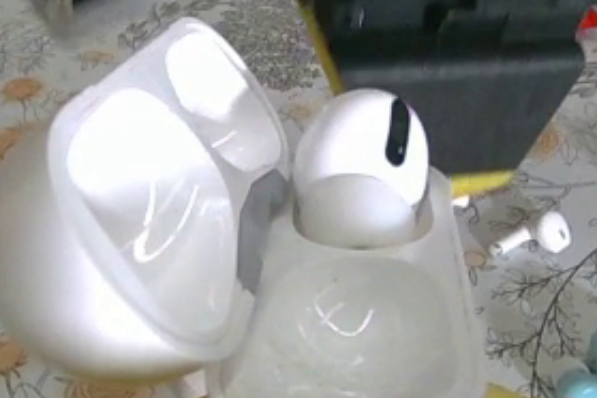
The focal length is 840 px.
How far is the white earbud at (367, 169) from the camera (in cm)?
8.9
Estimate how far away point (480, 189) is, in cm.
21.0
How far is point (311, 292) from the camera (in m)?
0.067
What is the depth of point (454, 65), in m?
0.182
